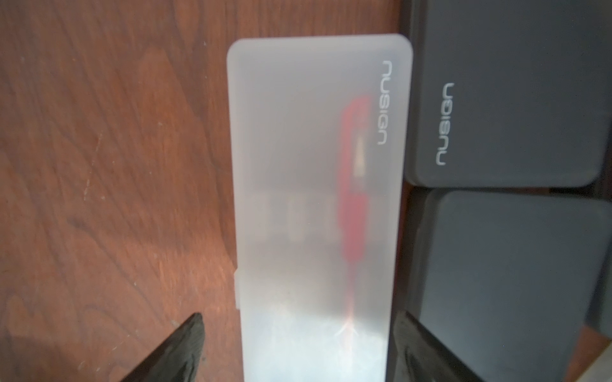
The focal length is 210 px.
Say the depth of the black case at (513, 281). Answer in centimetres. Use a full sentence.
Measured from the camera, the black case at (513, 281) is 9.1 cm away.
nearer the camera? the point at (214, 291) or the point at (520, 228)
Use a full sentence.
Of the point at (214, 291) and the point at (520, 228), the one in front from the camera's view is the point at (520, 228).
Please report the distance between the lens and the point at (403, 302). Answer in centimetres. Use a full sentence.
In this image, the depth of the point at (403, 302) is roughly 9.9 cm.
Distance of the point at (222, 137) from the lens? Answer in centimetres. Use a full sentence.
The distance from the camera to the point at (222, 137) is 10.9 cm.
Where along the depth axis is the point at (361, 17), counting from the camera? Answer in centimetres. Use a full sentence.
The estimated depth of the point at (361, 17) from the camera is 9.7 cm.
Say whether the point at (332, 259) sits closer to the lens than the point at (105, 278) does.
yes
